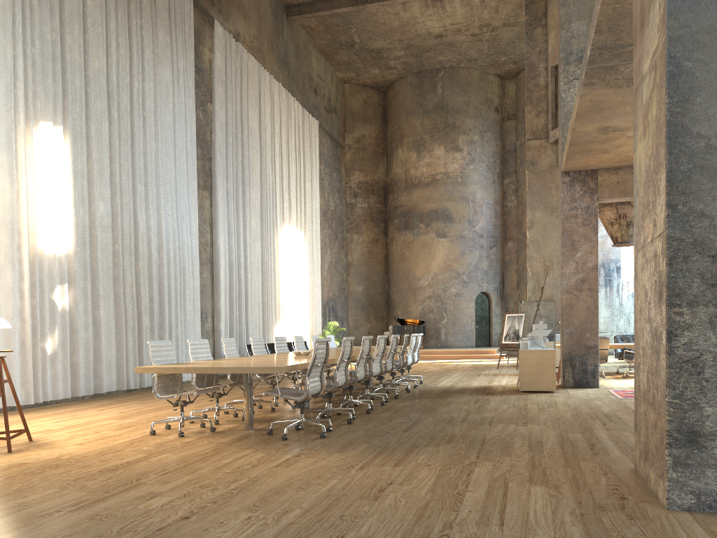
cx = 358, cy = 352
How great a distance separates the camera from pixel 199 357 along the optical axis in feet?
25.2

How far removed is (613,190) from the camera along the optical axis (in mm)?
10735

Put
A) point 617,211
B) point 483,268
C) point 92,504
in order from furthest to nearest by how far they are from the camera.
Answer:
point 483,268 > point 617,211 > point 92,504

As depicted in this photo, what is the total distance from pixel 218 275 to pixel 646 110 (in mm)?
12094

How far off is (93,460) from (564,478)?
3910 millimetres

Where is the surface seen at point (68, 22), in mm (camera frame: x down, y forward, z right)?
(-5378, 10049, -4740)

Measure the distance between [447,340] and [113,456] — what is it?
2036 centimetres

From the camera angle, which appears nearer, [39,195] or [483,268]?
[39,195]

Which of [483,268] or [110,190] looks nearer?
[110,190]

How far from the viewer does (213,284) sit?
15.0 m

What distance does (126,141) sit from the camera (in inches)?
453

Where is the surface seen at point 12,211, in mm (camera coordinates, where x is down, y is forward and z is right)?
(-2039, 8946, -5024)

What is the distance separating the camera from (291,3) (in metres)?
19.6

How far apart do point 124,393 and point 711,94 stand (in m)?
10.6

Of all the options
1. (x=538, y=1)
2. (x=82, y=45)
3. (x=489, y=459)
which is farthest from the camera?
(x=538, y=1)

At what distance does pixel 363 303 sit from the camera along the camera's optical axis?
26464mm

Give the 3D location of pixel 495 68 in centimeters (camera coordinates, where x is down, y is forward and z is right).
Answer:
(-1142, 2476, 551)

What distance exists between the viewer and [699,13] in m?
3.48

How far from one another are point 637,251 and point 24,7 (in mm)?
9523

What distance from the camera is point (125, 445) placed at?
19.9ft

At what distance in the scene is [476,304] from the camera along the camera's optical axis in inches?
995

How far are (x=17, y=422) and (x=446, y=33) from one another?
19.9 metres
